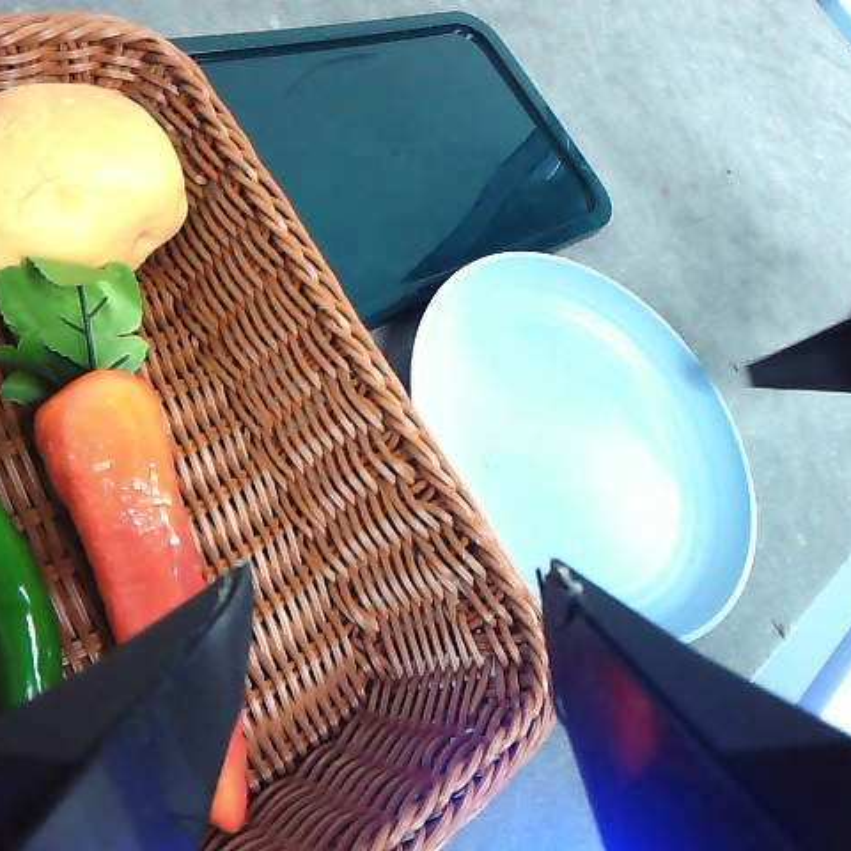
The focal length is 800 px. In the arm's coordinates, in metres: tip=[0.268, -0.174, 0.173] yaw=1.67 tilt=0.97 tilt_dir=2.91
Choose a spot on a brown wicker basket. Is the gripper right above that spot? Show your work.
Brown wicker basket: pixel (341, 470)
Spot straight below the gripper: (179, 747)
Gap right in the picture ≈ 0.037 m
Gap up in the picture ≈ 0.091 m
Picture right, in the arm's axes = (cos(yaw), sin(yaw)) = (cos(1.67), sin(1.67)) = (-0.099, 0.995)
Picture up, in the arm's axes = (-sin(yaw), cos(yaw)) = (-0.995, -0.099)
Move = gap right · picture right + gap up · picture up = 0.037 · (-0.099, 0.995) + 0.091 · (-0.995, -0.099) = (-0.094, 0.028) m
Target = tip + move = (0.268, -0.174) + (-0.094, 0.028) = (0.174, -0.146) m
Length of the move = √((-0.094)² + 0.028²) = 0.098 m
Lined up (within 0.02 m)? 0.098 ≥ 0.02, so no
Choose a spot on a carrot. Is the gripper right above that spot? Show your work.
Carrot: pixel (105, 442)
Spot straight below the gripper: (179, 747)
Gap right in the picture ≈ -0.044 m
Gap up in the picture ≈ 0.076 m
Picture right, in the arm's axes = (cos(yaw), sin(yaw)) = (cos(1.67), sin(1.67)) = (-0.099, 0.995)
Picture up, in the arm's axes = (-sin(yaw), cos(yaw)) = (-0.995, -0.099)
Move = gap right · picture right + gap up · picture up = -0.044 · (-0.099, 0.995) + 0.076 · (-0.995, -0.099) = (-0.071, -0.051) m
Target = tip + move = (0.268, -0.174) + (-0.071, -0.051) = (0.197, -0.225) m
Length of the move = √((-0.071)² + (-0.051)²) = 0.087 m
Lined up (within 0.02 m)? 0.087 ≥ 0.02, so no
